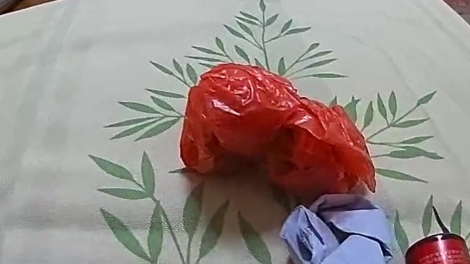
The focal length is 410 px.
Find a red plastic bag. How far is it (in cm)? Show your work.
Pixel: (247, 116)
Edge pixels: (186, 109), (369, 155)
Span in pixels = √((369 − 186)² + (155 − 109)²) = 189 px
True span ≈ 6.8 cm
Depth = focal length × true span / span in pixels = 410 × 6.8 / 189 = 14.8 cm
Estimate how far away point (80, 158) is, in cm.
17.7
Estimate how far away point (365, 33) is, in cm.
25.6
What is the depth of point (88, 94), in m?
0.209
